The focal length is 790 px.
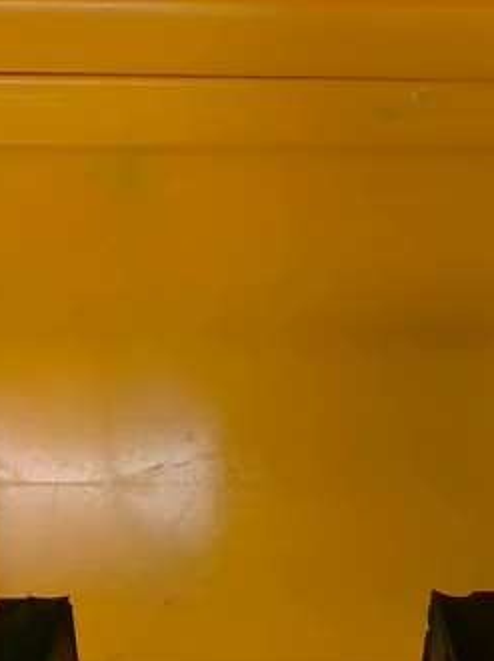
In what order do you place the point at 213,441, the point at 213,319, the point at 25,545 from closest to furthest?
1. the point at 213,319
2. the point at 213,441
3. the point at 25,545

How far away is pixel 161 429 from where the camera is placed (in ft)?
0.899

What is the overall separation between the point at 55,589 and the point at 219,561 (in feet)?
0.207

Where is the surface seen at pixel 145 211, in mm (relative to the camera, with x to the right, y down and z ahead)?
(-31, -36, 238)

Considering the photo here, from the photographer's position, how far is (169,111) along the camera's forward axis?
160 millimetres

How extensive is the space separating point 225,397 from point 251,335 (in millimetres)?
25

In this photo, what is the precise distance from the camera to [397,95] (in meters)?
0.159

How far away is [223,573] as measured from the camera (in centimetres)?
30.4

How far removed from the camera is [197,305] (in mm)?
252

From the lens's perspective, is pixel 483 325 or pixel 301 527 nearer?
pixel 483 325

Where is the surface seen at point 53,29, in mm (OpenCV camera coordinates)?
(-39, -60, 153)

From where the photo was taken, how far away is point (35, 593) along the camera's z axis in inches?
12.12

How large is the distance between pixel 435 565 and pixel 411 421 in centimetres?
6.6

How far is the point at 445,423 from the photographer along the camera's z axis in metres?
0.275

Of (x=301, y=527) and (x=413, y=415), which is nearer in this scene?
(x=413, y=415)

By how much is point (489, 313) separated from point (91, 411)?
13.6 centimetres

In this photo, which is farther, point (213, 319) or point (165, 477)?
point (165, 477)

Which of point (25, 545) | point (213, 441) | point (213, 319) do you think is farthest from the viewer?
point (25, 545)

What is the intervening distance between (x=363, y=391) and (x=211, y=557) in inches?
3.47

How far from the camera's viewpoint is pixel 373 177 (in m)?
0.233

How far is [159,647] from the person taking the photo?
1.054 feet

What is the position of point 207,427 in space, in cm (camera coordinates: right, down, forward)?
(-1.4, 3.3, 27.4)

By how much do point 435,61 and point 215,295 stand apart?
115mm
